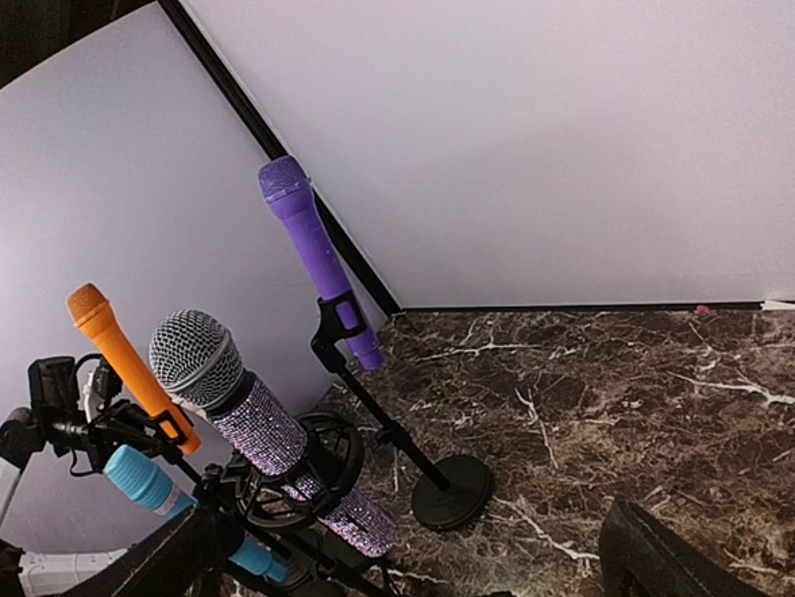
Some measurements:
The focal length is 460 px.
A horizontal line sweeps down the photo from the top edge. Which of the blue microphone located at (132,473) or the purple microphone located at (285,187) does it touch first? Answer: the purple microphone
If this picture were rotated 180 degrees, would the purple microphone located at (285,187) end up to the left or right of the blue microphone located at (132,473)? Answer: left
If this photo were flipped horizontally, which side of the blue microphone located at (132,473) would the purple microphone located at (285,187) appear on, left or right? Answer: left
